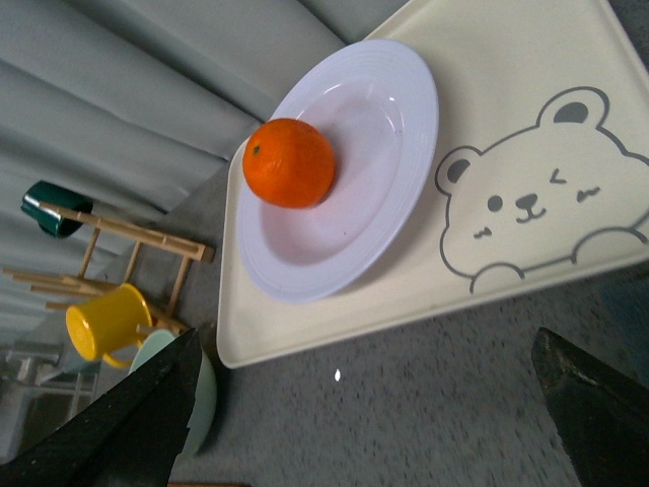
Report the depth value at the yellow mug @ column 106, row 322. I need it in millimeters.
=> The camera is 468 millimeters from the yellow mug @ column 106, row 322.
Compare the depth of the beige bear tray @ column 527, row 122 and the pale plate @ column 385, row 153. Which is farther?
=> The pale plate, by depth.
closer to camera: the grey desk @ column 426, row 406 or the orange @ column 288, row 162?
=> The grey desk, I think.
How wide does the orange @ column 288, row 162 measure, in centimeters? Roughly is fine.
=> Around 8 centimeters across.
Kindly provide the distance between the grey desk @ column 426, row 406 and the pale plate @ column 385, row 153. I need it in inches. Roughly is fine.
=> 7 inches or so.
